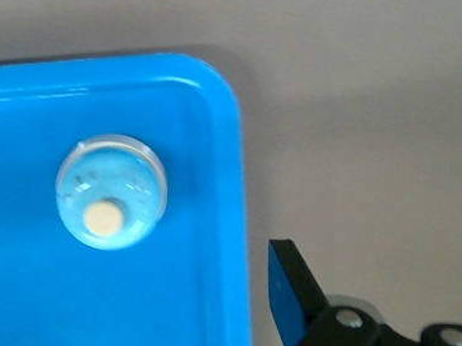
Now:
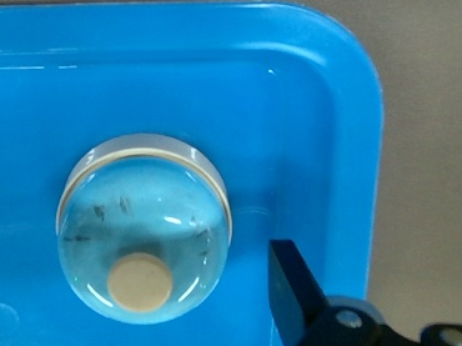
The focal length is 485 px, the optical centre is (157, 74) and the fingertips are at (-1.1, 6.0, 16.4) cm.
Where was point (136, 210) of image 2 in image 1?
[101, 178]
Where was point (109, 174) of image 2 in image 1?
[85, 157]
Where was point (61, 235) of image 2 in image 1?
[58, 194]
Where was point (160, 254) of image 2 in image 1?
[115, 201]
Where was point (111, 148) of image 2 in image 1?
[88, 143]
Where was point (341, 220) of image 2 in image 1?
[223, 183]
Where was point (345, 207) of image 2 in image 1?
[224, 175]
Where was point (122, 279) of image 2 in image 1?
[94, 217]
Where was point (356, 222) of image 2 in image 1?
[232, 184]
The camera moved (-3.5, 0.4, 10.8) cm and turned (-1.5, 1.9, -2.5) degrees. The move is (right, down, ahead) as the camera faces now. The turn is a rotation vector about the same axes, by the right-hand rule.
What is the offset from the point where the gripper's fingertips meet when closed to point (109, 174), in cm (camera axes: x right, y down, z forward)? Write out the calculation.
Match in image 1: (85, 157)
Lens distortion: small
Without the rotation = (85, 157) rotated by (1.5, -1.9, 2.5) degrees = (66, 141)
Disparity in x = 66 − 109 = -43 px
Pixels from centre = 66 − 157 = -91 px
Depth = (focal length × move right − pixels from centre × move ahead) / disparity = (485 × (-3.5) − (-91) × 10.8) / (-43) = (-1697.5 − (-982.8)) / (-43) = -714.7 / (-43) = 16.6 cm
Right of the camera = (x − centre x) × depth / focal length = (109 − 157) × 16.6 / 485 = -1.6 cm
Down from the camera = (y − centre y) × depth / focal length = (174 − 74) × 16.6 / 485 = 3.4 cm
From the fingertips = (right, down, depth) − fingertips = (-1.6, 3.4, 16.6) − (-1.1, 6.0, 16.4) = (-0.5, -2.6, 0.2) cm
If I closed now, would that point be between the fingertips? no
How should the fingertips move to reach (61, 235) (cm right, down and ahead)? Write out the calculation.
Match in image 1: (58, 194)
Lens distortion: small
Without the rotation = (58, 194) rotated by (1.5, -1.9, 2.5) degrees = (37, 177)
Disparity in y = 177 − 235 = -58 px
Pixels from centre = 177 − 74 = 103 px
Depth = (focal length × move down − pixels from centre × move ahead) / disparity = (485 × 0.4 − 103 × 10.8) / (-58) = (194 − 1112.4) / (-58) = -918.4 / (-58) = 15.8 cm
Right of the camera = (x − centre x) × depth / focal length = (61 − 157) × 15.8 / 485 = -3.1 cm
Down from the camera = (y − centre y) × depth / focal length = (235 − 74) × 15.8 / 485 = 5.2 cm
From the fingertips = (right, down, depth) − fingertips = (-3.1, 5.2, 15.8) − (-1.1, 6.0, 16.4) = (-2.0, -0.8, -0.6) cm
If I closed now, would that point be between the fingertips? maybe
